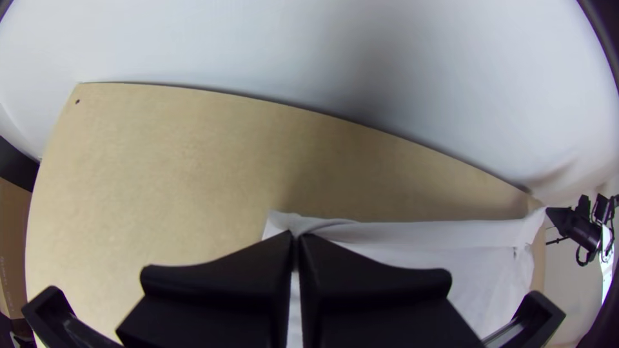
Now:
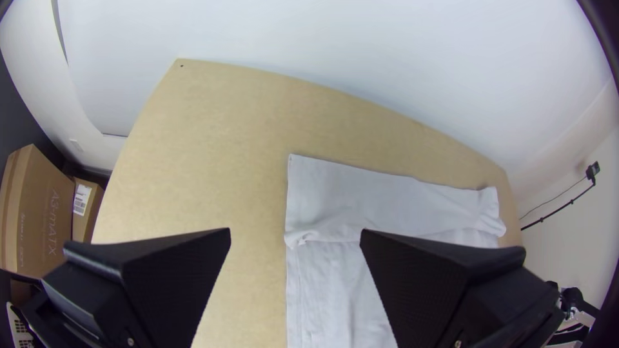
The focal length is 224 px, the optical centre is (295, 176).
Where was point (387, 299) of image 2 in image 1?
on the gripper
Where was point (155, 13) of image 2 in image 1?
out of view
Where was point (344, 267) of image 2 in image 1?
out of view
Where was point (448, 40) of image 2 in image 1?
[567, 64]
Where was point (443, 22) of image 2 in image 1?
out of view
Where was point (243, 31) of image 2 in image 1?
[150, 12]
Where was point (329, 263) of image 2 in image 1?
out of view
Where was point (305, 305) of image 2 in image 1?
out of view
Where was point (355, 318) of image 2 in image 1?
out of view
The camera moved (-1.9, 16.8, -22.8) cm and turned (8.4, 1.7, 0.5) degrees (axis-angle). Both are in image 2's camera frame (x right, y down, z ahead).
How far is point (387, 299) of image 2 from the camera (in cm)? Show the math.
Same point in image 1: it moves with the camera, so can't triangulate
Estimated depth ≈ 7.6 cm
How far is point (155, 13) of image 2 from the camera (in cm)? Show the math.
Same point in image 1: out of view, so can't triangulate
Estimated depth ≈ 28.4 cm
